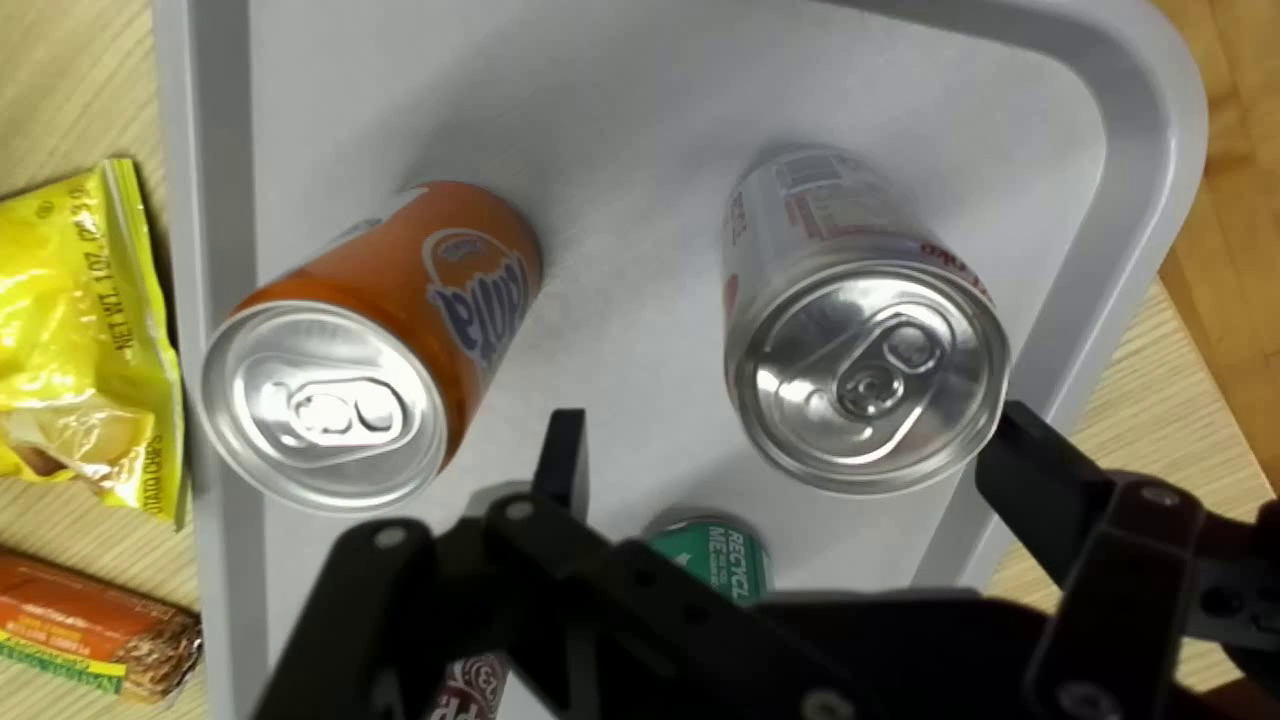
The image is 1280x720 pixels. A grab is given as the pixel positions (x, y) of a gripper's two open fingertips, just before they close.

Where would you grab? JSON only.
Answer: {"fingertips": [[247, 247], [497, 449]]}

